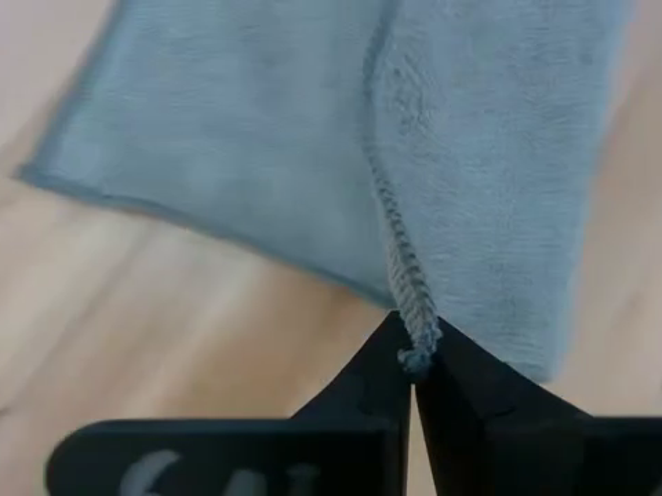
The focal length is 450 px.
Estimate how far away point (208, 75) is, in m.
0.161
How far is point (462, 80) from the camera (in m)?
0.174
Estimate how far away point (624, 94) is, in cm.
18.5
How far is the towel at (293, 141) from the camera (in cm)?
16.6
